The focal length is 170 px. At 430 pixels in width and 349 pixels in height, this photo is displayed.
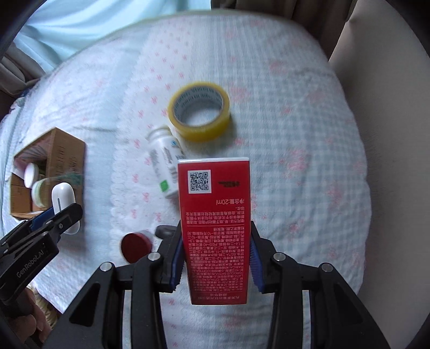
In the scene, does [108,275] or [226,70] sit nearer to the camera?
[108,275]

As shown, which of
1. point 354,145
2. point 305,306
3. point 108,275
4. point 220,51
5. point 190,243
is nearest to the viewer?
point 108,275

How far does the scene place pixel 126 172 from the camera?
0.834 ft

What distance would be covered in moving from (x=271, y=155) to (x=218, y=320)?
0.933 feet

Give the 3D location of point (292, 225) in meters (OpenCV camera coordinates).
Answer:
(0.116, 0.063, 0.223)

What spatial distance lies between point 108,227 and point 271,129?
0.330 metres

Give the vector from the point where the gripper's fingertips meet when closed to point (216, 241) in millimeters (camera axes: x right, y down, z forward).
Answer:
(0, -5, -45)

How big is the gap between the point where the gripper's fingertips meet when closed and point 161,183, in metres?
0.115

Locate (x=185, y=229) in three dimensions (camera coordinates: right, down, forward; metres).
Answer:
(-0.016, 0.024, 0.084)

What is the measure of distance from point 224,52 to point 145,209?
0.351 meters

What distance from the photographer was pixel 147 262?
67 millimetres

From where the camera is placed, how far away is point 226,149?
246 millimetres

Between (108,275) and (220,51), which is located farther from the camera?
(220,51)

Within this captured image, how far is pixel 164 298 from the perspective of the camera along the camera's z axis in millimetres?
217

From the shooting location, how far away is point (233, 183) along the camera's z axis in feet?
0.262

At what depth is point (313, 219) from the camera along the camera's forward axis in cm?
22.1

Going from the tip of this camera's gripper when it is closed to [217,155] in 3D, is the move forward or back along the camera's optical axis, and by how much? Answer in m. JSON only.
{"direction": "forward", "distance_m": 0.117}

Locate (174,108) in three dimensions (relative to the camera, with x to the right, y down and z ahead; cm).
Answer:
(-6.2, -11.4, 22.7)

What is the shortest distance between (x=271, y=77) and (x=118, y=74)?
35.0 centimetres

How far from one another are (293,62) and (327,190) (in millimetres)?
287

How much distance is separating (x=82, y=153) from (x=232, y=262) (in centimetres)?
34.9

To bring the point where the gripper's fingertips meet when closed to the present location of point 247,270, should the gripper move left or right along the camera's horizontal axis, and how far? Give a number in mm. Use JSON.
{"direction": "right", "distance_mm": 18}

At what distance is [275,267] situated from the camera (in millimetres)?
67

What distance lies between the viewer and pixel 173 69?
0.274m

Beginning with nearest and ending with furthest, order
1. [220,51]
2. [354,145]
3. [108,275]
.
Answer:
[108,275] → [354,145] → [220,51]

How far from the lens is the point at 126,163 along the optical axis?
0.839 ft

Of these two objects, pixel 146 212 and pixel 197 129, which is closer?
pixel 197 129
